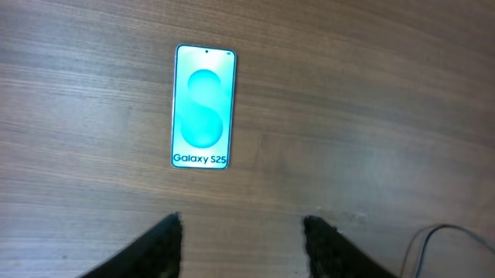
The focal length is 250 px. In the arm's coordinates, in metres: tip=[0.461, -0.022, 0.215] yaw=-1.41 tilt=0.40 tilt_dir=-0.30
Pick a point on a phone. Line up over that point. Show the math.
Phone: at (205, 64)
Going straight down, the gripper lands at: (214, 148)
Error right in the image ≈ -0.011 m
Error up in the image ≈ 0.100 m
Image right, in the arm's axes = (cos(yaw), sin(yaw)) = (cos(-1.41), sin(-1.41)) = (0.160, -0.987)
Image up, in the arm's axes = (-sin(yaw), cos(yaw)) = (0.987, 0.160)
Move = error right · image right + error up · image up = -0.011 · (0.160, -0.987) + 0.100 · (0.987, 0.160) = (0.097, 0.027) m
Goal = tip + move = (0.461, -0.022) + (0.097, 0.027) = (0.558, 0.005) m
Distance to move = √(0.097² + 0.027²) = 0.101 m
Lined up to begin with (within 0.02 m)? 0.101 ≥ 0.02, so no
